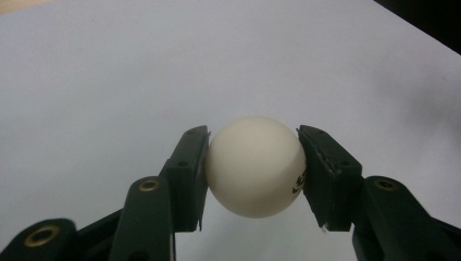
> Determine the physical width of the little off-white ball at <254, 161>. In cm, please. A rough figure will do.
3 cm.
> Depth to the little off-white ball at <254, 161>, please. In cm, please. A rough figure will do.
7 cm.
